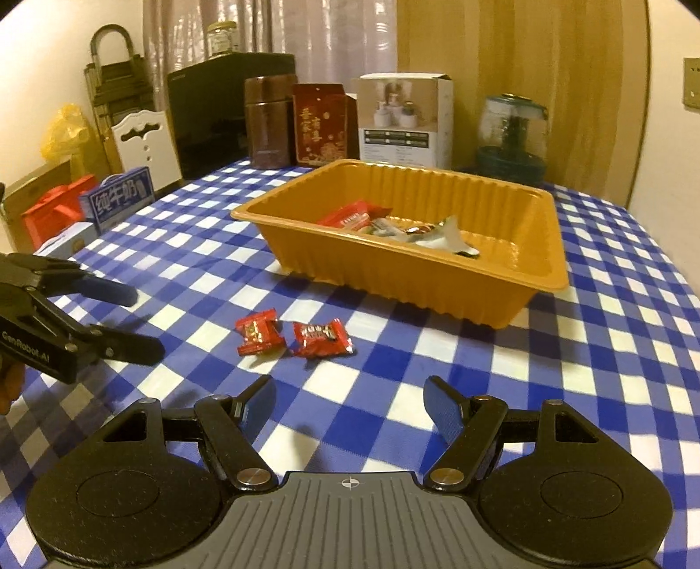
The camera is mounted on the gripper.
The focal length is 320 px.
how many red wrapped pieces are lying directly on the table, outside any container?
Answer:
two
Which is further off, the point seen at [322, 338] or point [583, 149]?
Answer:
point [583, 149]
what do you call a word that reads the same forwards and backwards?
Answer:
it's called a palindrome.
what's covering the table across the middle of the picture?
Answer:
a checkered tablecloth
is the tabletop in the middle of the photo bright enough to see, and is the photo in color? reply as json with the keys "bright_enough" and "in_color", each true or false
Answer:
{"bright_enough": true, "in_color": true}
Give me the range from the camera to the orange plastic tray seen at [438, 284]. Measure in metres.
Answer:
0.227 meters
